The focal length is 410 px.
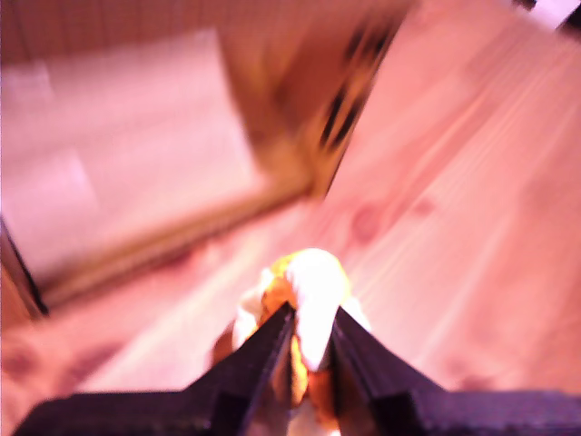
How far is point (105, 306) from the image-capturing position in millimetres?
173

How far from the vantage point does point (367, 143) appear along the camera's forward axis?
0.878 ft

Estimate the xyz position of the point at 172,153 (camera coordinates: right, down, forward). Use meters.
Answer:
(-0.055, -0.031, 0.188)

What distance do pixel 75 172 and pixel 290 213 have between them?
0.103 metres

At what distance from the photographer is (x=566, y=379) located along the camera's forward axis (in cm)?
20.2

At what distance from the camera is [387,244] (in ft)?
0.736

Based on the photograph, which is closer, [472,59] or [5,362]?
[5,362]

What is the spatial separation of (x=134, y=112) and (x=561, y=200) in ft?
0.893

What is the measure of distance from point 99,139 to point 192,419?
150 mm

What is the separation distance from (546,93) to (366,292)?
28.2cm

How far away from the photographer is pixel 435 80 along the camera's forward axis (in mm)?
329

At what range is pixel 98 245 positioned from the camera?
172mm

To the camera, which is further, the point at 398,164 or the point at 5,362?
the point at 398,164

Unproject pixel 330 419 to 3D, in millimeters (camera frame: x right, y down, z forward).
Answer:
(10, 51, 105)

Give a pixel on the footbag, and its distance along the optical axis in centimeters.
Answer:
[304,291], 11.1 centimeters

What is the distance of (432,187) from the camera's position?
258mm

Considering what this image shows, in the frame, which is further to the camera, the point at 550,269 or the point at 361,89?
the point at 550,269

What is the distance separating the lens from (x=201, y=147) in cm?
19.4
